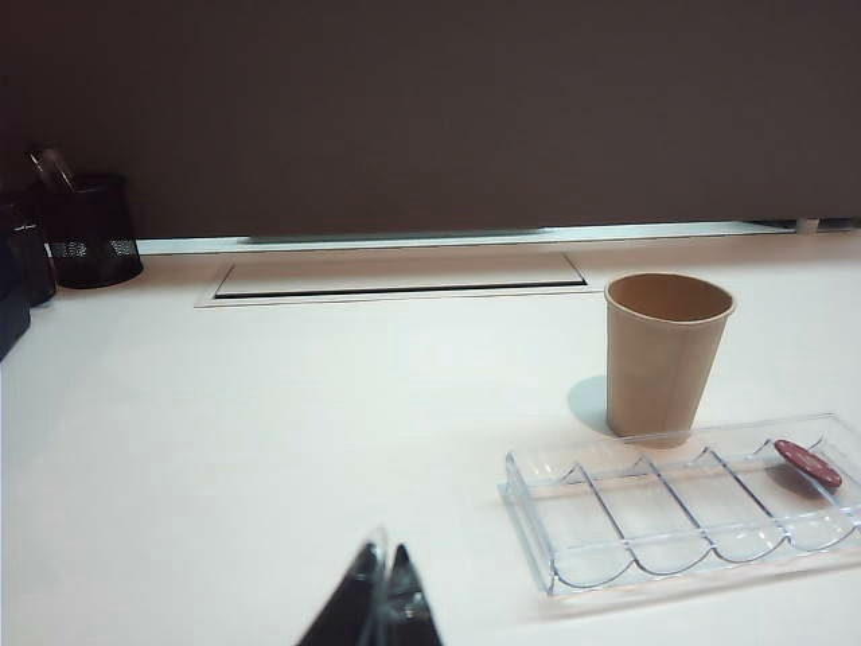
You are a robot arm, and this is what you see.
Q1. What size is the tan paper cup located at <694, 308> along its longest edge?
[a] 9.9 centimetres
[b] 5.5 centimetres
A1. [a] 9.9 centimetres

Q2. So how far away from us is the tan paper cup located at <694, 308> in this picture?
[a] 61.7 centimetres
[b] 38.6 centimetres
A2. [b] 38.6 centimetres

Q3. distance from camera to the red chip located at <794, 454>?
[a] 71.5 centimetres
[b] 35.0 centimetres
A3. [b] 35.0 centimetres

Q4. How far apart, point to point, are the tan paper cup located at <694, 308> and the red chip located at <794, 454>?
[a] 7.1 centimetres
[b] 10.0 centimetres
A4. [b] 10.0 centimetres

